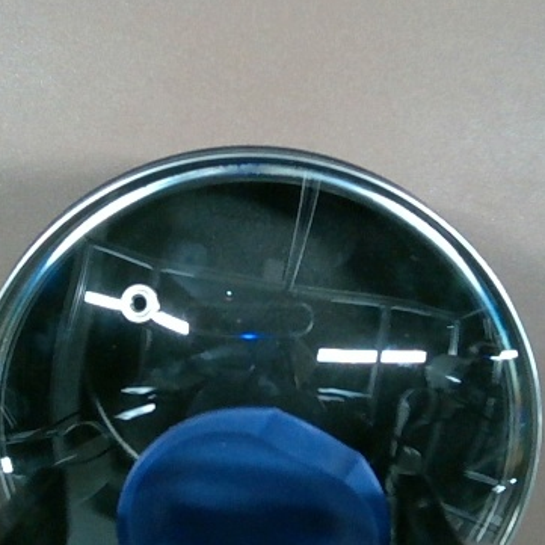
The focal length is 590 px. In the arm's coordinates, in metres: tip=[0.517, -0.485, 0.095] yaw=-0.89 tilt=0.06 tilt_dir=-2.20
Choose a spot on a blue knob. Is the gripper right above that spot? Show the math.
Blue knob: pixel (252, 514)
Spot straight below the gripper: (232, 508)
Offset right in the picture ≈ 0.007 m
Offset up in the picture ≈ 0.016 m
Picture right, in the arm's axes = (cos(yaw), sin(yaw)) = (cos(-0.89), sin(-0.89)) = (0.629, -0.777)
Picture up, in the arm's axes = (-sin(yaw), cos(yaw)) = (0.777, 0.629)
Move = offset right × picture right + offset up × picture up = 0.007 × (0.629, -0.777) + 0.016 × (0.777, 0.629) = (0.017, 0.005) m
Goal = tip + move = (0.517, -0.485) + (0.017, 0.005) = (0.534, -0.480) m
Distance to move = √(0.017² + 0.005²) = 0.018 m
Lined up (within 0.02 m)? 0.018 < 0.02, so yes
